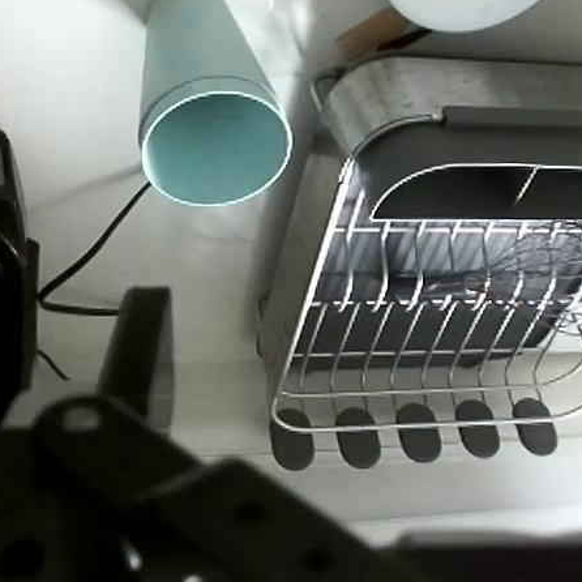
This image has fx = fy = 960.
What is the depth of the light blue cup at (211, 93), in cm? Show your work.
Real size ~ 7.5 cm
Endpoints: (142, 93), (273, 93)
Size in pixels = 273 - 142 = 131 px
Distance from the camera = focal length * real size / size in pixels = 960 * 7.5 / 131 = 55.0 cm
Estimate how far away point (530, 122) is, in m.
0.598
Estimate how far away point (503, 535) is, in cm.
87.6
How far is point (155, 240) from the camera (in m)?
0.796
